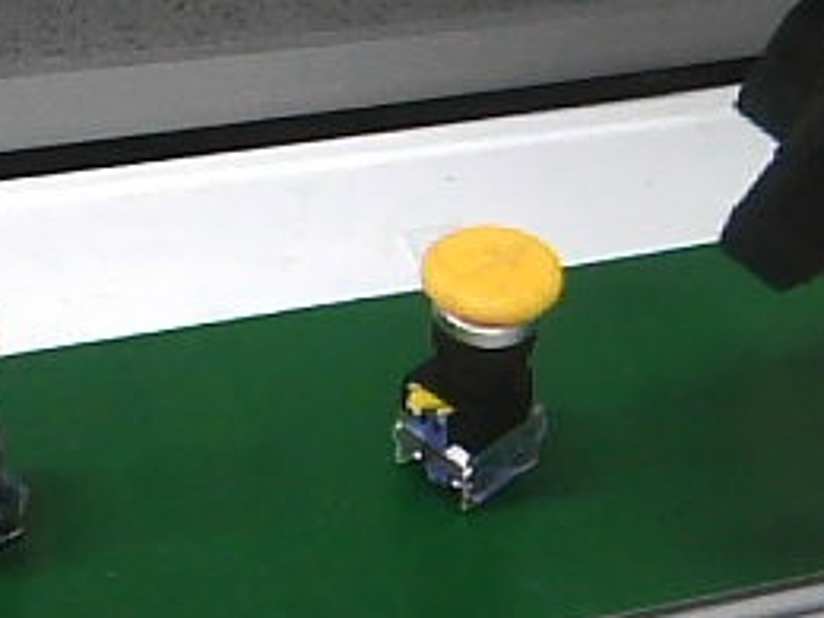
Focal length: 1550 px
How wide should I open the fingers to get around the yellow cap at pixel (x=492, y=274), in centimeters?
3.6 cm
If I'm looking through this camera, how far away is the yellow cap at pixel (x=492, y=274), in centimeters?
40.5 cm
